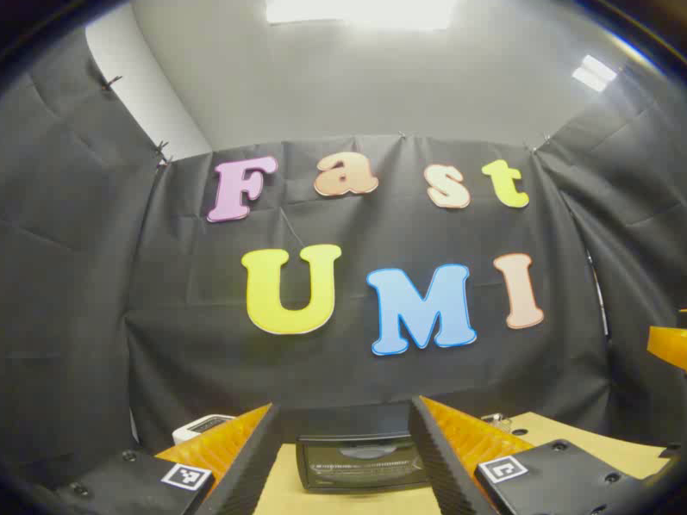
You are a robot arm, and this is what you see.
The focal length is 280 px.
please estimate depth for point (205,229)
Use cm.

~107.9 cm

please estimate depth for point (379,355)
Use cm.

~84.5 cm

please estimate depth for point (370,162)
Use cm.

~125.4 cm

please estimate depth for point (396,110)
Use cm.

~203.6 cm

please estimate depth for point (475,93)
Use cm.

~169.2 cm

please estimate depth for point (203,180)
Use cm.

~122.9 cm

